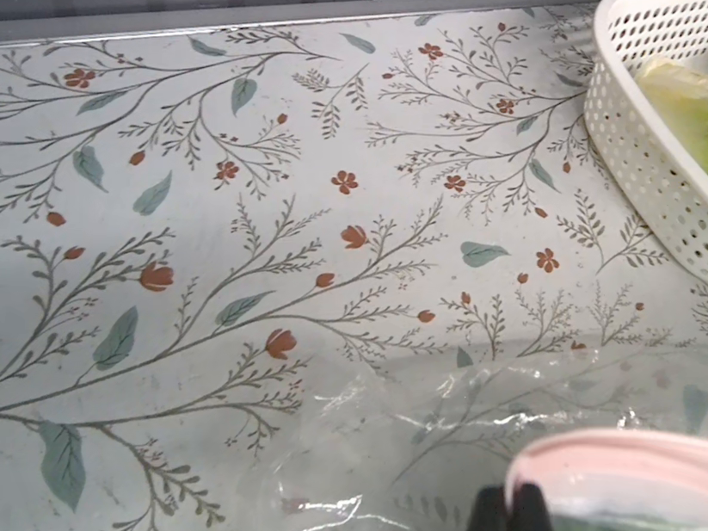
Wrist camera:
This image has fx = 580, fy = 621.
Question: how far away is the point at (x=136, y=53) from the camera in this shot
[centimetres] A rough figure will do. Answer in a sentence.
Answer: The camera is separated from the point at (x=136, y=53) by 42 centimetres.

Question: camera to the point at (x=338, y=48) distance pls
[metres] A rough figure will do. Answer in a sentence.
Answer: The point at (x=338, y=48) is at a depth of 0.44 metres.

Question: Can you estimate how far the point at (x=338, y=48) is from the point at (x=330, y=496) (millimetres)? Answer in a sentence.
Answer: The 3D distance between the point at (x=330, y=496) and the point at (x=338, y=48) comes to 293 millimetres.

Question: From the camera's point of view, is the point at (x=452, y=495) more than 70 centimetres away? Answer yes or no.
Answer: no

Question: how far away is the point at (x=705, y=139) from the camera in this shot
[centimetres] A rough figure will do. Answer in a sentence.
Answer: The point at (x=705, y=139) is at a depth of 34 centimetres.

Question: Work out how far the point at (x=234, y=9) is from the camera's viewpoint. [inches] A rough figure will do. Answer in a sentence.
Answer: From the viewpoint of this photo, the point at (x=234, y=9) is 18 inches away.

